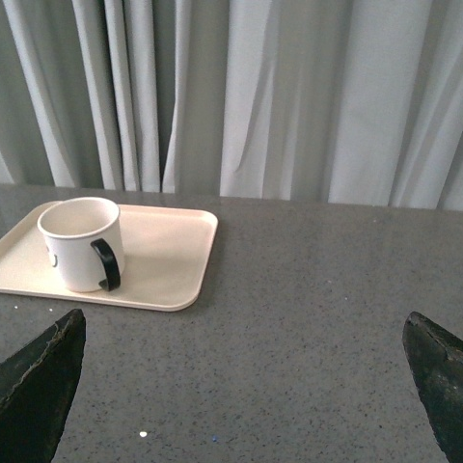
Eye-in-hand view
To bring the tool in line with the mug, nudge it left.
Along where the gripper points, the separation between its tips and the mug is 14.4 inches.
